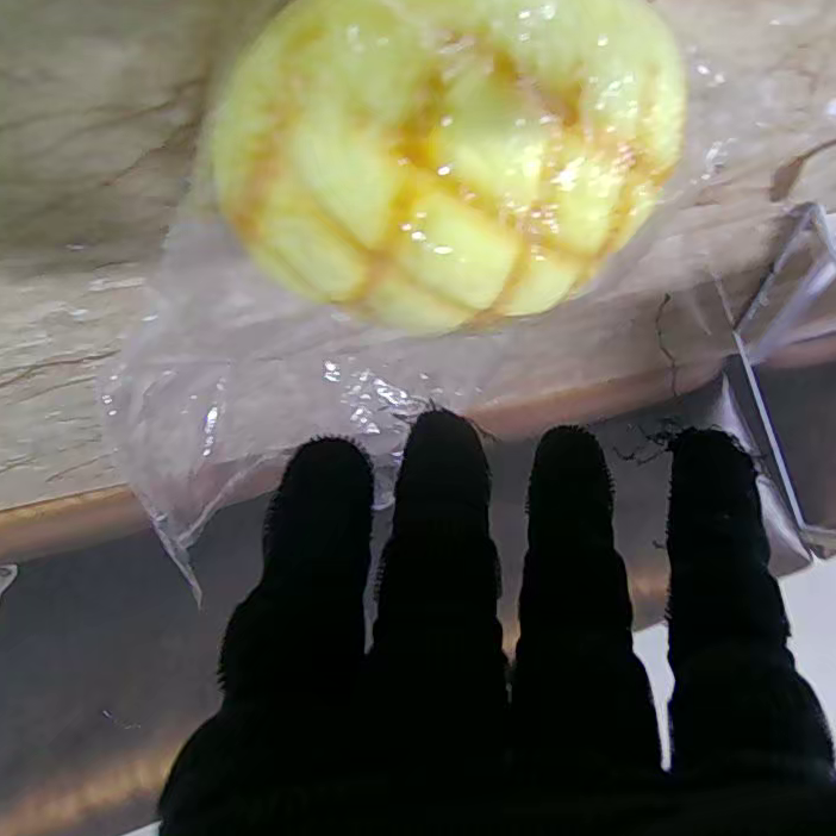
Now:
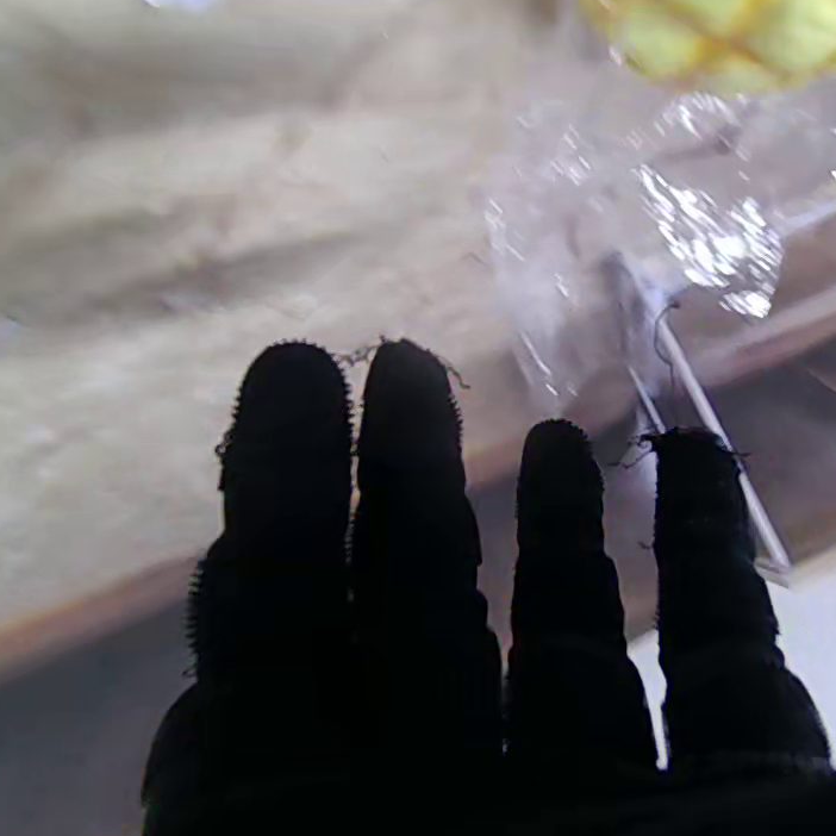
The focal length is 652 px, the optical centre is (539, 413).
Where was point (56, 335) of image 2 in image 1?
hidden
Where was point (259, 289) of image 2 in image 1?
hidden
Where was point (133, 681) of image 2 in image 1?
[217, 565]
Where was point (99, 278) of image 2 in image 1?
hidden
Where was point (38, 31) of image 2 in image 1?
out of view
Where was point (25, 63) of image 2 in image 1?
out of view
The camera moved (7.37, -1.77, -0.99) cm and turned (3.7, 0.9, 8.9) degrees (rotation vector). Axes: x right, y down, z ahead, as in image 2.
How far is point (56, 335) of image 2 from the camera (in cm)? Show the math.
In image 1: hidden, so can't triangulate
Estimated depth: about 20.6 cm
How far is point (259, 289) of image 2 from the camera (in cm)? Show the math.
In image 1: hidden, so can't triangulate
Estimated depth: about 23.3 cm
